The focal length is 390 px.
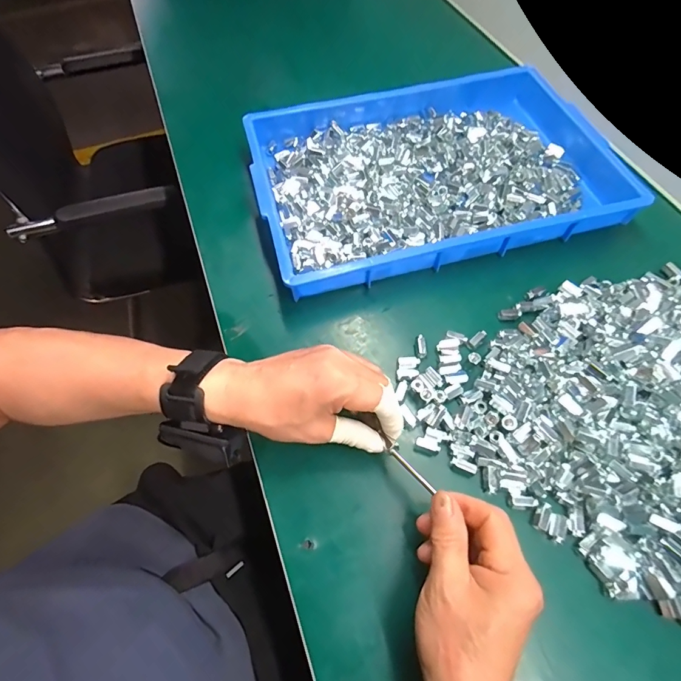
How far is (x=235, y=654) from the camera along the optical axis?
0.368m

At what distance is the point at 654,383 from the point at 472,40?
1.159 m

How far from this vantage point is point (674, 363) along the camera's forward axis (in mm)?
331

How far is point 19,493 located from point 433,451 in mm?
1237

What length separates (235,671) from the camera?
0.357 metres

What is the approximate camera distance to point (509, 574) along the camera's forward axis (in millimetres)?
245

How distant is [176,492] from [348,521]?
24.2cm

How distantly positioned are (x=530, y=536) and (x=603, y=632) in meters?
0.075

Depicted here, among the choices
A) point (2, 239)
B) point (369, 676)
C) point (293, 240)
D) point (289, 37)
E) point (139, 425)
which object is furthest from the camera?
point (2, 239)

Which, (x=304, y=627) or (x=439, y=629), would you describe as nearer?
(x=439, y=629)

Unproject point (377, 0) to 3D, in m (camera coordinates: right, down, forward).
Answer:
(0.101, -0.938, 1.084)

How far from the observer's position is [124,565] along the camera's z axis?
1.221 feet

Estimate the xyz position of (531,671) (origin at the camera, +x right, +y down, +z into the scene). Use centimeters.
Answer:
(13.9, 24.0, 28.5)

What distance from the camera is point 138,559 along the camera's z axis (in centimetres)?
38.9

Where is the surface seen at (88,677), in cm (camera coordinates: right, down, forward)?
(-15.6, 20.9, 24.3)

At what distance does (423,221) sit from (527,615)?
38.2 cm

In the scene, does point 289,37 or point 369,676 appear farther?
point 289,37

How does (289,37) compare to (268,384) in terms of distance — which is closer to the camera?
(268,384)

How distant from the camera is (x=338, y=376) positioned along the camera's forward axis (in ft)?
0.931

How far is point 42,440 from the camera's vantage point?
108.3 cm

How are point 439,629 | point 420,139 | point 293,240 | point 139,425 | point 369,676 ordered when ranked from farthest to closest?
point 139,425, point 420,139, point 293,240, point 369,676, point 439,629

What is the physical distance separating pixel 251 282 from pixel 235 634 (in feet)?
1.154

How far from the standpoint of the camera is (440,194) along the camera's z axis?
48.6cm
